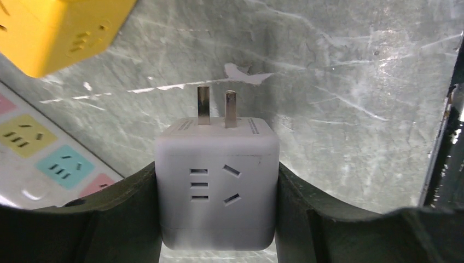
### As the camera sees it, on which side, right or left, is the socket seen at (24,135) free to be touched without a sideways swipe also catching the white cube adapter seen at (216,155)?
left

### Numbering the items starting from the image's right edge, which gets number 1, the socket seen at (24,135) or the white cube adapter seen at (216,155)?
the white cube adapter

